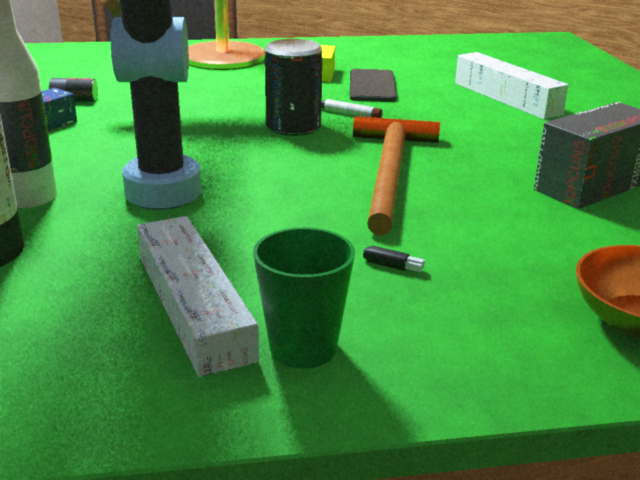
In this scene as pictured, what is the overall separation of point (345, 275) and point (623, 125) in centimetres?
44.2

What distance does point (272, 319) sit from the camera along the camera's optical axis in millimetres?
575

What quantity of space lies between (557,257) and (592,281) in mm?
75

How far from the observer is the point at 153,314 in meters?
0.65

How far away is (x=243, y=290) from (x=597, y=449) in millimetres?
312

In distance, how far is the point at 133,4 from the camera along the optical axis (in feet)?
2.38

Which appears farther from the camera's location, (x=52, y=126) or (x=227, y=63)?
(x=227, y=63)

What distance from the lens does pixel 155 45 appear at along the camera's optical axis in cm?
75.1

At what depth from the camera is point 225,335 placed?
57.2 cm

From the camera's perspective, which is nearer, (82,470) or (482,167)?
(82,470)

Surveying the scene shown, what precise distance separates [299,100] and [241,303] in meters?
0.45

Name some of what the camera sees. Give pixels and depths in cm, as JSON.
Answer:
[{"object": "marker", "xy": [351, 109], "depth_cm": 108.5}, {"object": "plug", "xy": [392, 259], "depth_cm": 71.8}]

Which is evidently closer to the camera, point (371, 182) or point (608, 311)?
point (608, 311)

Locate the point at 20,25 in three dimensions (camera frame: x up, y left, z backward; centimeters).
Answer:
(110.6, 154.5, -405.2)

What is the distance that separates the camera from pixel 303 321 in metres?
0.56

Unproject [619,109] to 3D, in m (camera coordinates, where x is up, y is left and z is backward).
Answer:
(0.147, -0.338, -0.888)

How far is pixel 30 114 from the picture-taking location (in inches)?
30.96

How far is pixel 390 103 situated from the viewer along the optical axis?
1145 mm
